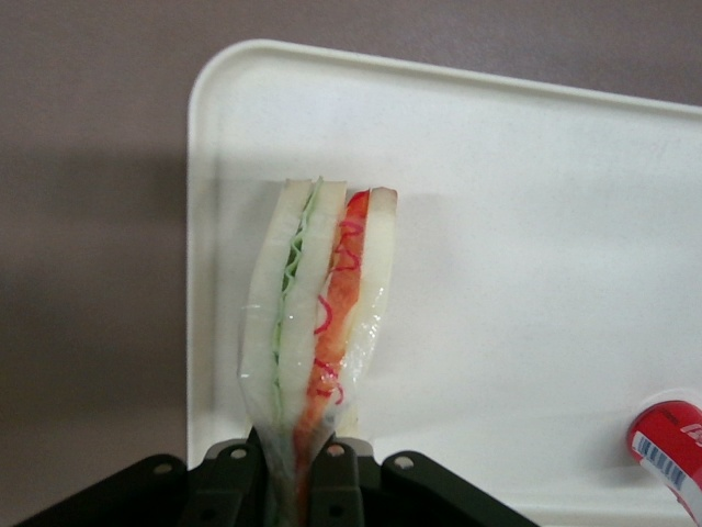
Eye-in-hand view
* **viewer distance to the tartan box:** tartan box not visible
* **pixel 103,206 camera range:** 212 mm
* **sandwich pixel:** 321,318
